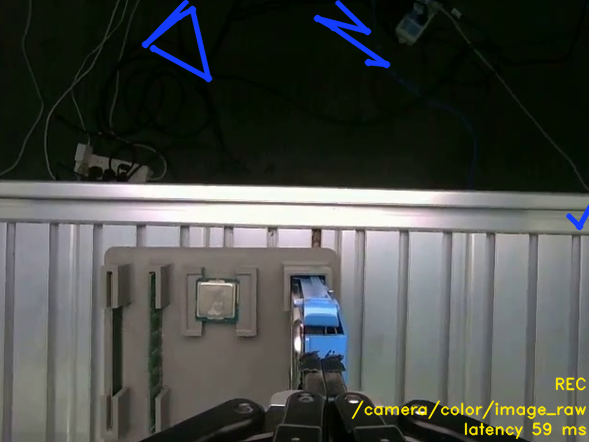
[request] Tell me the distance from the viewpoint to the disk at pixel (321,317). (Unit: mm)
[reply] 191
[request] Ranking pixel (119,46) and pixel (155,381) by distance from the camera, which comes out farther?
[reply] pixel (119,46)
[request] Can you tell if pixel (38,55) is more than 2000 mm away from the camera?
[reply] No.
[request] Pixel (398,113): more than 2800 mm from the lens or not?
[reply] No.
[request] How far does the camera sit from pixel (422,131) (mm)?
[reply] 1179
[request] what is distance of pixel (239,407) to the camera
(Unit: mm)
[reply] 114
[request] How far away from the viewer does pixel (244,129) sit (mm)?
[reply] 1167
